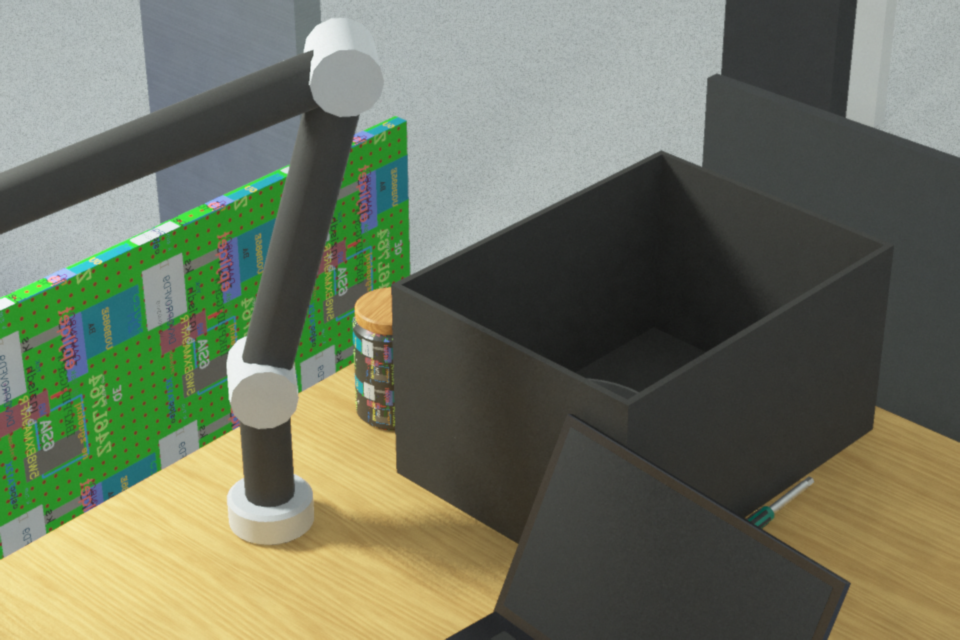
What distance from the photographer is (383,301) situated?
2137mm

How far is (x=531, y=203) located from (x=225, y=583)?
246.7 centimetres

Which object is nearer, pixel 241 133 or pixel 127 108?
pixel 241 133

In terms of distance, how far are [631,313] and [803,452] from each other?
303 mm

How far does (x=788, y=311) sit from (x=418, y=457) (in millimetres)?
396

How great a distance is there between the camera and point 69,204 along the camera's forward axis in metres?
1.751

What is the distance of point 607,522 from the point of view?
1818 millimetres

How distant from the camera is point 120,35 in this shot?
16.733 ft

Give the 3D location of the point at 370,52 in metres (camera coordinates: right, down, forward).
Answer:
(-0.093, -0.227, 1.770)

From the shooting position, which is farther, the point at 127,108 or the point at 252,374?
the point at 127,108

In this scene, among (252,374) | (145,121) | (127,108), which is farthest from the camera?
(127,108)

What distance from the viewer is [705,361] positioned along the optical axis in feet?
6.162

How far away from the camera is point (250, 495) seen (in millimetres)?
1999

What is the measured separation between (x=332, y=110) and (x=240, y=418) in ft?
1.058

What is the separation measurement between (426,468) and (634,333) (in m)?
0.362

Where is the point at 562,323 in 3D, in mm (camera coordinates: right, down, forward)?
(88, 4, 2209)

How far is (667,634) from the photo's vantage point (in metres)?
1.765

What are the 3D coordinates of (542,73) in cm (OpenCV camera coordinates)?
(14.7, -58.0, 490.3)

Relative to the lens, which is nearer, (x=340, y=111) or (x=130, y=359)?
(x=340, y=111)

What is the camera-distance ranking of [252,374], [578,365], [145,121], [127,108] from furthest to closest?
1. [127,108]
2. [578,365]
3. [252,374]
4. [145,121]

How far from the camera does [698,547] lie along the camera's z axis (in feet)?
5.743

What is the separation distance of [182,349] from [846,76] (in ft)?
5.151

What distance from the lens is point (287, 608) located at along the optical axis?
192.2cm
